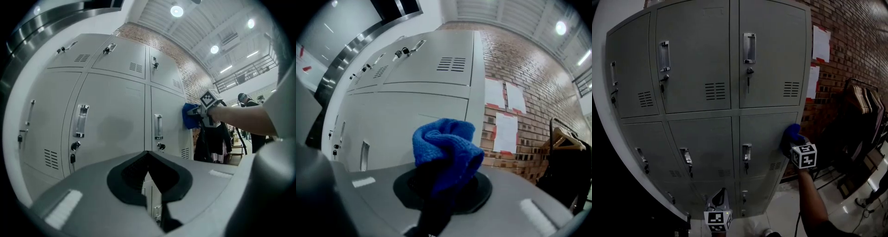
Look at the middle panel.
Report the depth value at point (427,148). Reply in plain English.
The camera sees point (427,148) at a depth of 61 mm.
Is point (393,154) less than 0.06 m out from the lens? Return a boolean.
False
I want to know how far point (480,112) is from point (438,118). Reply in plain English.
As the crow flies, point (480,112) to point (438,118) is 73 mm.
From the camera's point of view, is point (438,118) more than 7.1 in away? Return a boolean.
False
